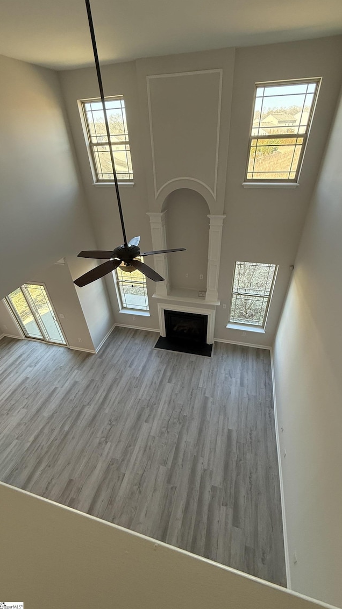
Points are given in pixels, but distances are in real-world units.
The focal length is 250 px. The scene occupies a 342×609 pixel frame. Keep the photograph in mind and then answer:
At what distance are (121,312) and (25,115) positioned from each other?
4.46 metres

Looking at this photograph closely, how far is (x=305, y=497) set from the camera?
2.81 metres

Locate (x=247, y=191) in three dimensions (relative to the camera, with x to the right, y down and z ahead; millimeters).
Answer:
(1357, -2011, 4480)

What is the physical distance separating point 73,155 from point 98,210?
1078 mm

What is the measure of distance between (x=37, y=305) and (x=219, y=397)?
499 cm

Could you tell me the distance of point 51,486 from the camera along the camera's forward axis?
13.1 ft

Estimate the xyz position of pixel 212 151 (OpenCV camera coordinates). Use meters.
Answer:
(0.69, -2.56, 4.19)

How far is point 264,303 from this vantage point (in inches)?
226

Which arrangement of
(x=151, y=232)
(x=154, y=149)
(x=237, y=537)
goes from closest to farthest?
1. (x=237, y=537)
2. (x=154, y=149)
3. (x=151, y=232)

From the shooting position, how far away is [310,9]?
257cm

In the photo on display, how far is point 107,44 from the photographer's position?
329 centimetres

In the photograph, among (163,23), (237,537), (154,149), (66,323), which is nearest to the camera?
(163,23)

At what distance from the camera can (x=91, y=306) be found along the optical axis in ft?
19.9

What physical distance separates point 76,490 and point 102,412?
132 cm

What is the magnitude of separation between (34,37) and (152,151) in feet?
6.54

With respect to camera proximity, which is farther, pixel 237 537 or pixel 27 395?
pixel 27 395

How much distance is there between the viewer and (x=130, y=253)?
2.48m

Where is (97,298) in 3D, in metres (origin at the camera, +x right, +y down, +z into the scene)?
(-1.84, -0.16, 6.30)

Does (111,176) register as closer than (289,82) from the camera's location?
No

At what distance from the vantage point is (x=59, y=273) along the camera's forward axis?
5.33 metres

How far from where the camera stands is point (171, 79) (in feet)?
12.4

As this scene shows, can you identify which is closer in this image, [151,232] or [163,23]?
[163,23]

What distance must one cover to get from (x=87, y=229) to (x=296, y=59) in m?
4.42
